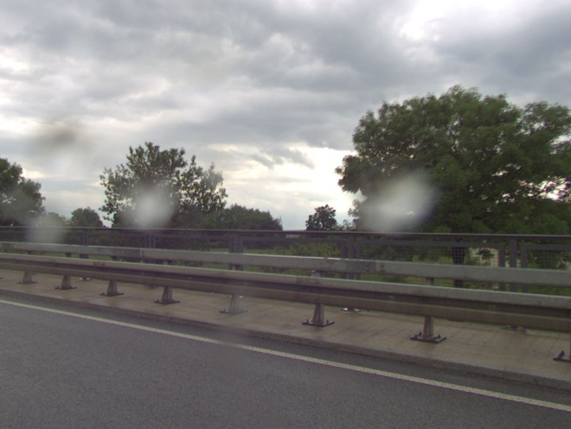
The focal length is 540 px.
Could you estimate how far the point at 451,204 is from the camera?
2310 centimetres

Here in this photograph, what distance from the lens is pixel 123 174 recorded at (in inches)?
1460

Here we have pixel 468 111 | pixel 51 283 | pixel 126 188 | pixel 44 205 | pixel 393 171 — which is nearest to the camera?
pixel 51 283

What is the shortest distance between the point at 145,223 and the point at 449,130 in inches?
746

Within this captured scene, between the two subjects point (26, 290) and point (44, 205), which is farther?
point (44, 205)

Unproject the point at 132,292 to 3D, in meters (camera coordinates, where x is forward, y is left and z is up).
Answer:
(9.85, 2.86, -1.44)

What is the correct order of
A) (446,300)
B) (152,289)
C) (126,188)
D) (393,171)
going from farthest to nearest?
(126,188)
(393,171)
(152,289)
(446,300)

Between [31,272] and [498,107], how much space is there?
68.9 feet

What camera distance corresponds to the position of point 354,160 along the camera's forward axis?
93.1 ft

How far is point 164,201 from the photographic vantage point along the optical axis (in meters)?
35.0

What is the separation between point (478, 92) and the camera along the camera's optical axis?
2652 centimetres

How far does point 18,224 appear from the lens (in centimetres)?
4784

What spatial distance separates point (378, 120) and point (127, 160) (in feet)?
56.9

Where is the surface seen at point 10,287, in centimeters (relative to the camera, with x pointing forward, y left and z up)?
(1057, 575, -150)

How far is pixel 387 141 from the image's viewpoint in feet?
95.2

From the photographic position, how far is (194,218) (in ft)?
119

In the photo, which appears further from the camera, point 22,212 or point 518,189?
point 22,212

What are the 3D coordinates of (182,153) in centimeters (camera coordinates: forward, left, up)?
(3690, 718, 411)

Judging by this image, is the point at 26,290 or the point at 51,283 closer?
the point at 26,290

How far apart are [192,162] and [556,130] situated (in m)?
22.7

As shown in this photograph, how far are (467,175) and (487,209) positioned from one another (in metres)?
1.74

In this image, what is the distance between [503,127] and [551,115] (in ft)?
6.02

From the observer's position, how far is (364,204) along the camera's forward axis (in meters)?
30.2
